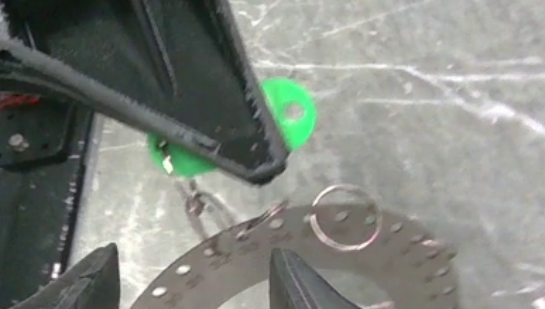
**Question:** How far from the camera would you say the point at (67, 226) is? In centimeters, please.
**Answer:** Approximately 39.4 centimetres

**Question:** Give the depth of the point at (205, 127) relative to the camera. In centimeters, please.
**Answer:** Approximately 17.0 centimetres

**Question:** What's the as-the-crow-flies distance from the point at (520, 213) to the point at (438, 196)? In centimeters, please.
**Answer:** Approximately 4.1 centimetres

**Question:** Depth reading at the point at (438, 196)? In centimeters, please.
**Answer:** Approximately 34.2 centimetres

**Question:** Which object, the point at (390, 131) or the point at (274, 34), has more distance to the camera?
**Answer:** The point at (274, 34)

**Question:** Can you tell how far the point at (520, 213) is from the camera? In centimeters, please.
**Answer:** Approximately 32.4 centimetres

**Question:** What depth does the camera see the point at (68, 114) at? In centimeters, please.
**Answer:** Approximately 44.9 centimetres

**Question:** What's the spatial distance between the point at (390, 131) and the point at (274, 34)? In centimeters, please.
**Answer:** Approximately 13.3 centimetres

